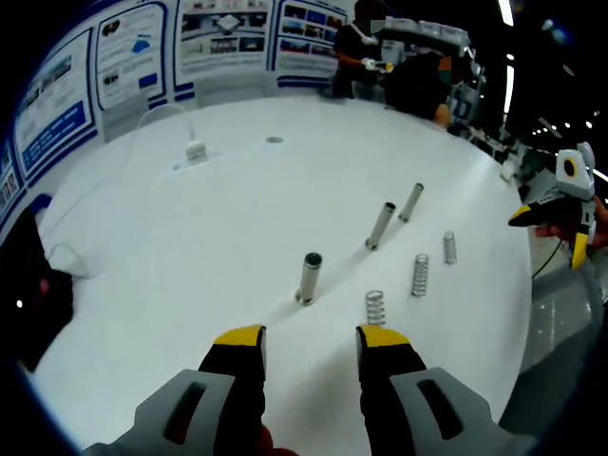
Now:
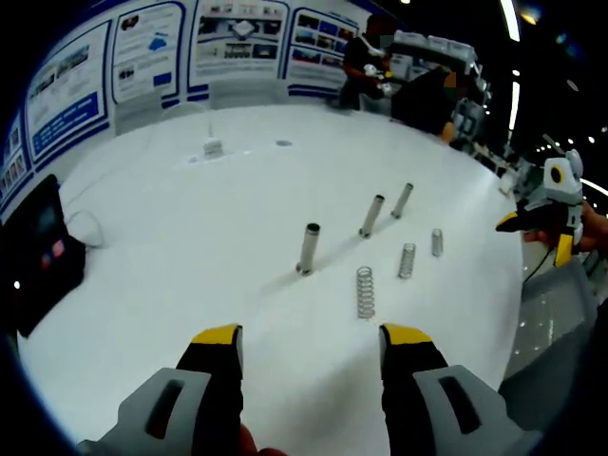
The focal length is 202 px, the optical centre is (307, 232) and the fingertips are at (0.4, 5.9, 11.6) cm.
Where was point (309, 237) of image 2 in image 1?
[308, 270]
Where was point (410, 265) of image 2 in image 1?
[424, 280]
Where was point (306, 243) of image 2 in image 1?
[305, 275]
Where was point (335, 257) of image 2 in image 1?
[341, 277]
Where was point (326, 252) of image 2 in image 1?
[330, 271]
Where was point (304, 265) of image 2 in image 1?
[305, 294]
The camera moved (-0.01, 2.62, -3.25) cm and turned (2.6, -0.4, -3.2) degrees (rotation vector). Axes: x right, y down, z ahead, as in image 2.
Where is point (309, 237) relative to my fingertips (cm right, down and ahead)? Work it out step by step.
Match in image 1: (308, 270)
Lens distortion: small
Corrected for the turn = (308, 270) rotated by (-2.6, 0.4, 3.2) degrees = (307, 280)
Shift in y = 280 - 237 = 43 px
Pixels from centre = 280 - 232 = 48 px
Depth = (focal length * move down - pixels from centre * move ahead) / shift = (202 * 2.62 - 48 * (-3.25)) / 43 = (529.24 - (-156)) / 43 = 685.24 / 43 = 15.9 cm
Right of the camera = (x - centre x) * depth / focal length = (309 - 307) * 15.9 / 202 = 0.2 cm
Down from the camera = (y - centre y) * depth / focal length = (237 - 232) * 15.9 / 202 = 0.4 cm
From the fingertips = (right, down, depth) - fingertips = (0.2, 0.4, 15.9) - (0.4, 5.9, 11.6) = (-0.2, -5.5, 4.3) cm
Would closing now pinch that exact spot? no
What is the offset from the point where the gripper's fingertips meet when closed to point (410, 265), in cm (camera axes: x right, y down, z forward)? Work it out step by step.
Match in image 1: (424, 280)
Lens distortion: too large to triangulate
Depth: about 21.2 cm
Right of the camera: about 12.1 cm
Down from the camera: about 3.8 cm
From the fingertips = (right, down, depth) - fingertips = (12.1, 3.8, 21.2) - (0.4, 5.9, 11.6) = (11.7, -2.1, 9.6) cm
Would closing now pinch that exact spot? no
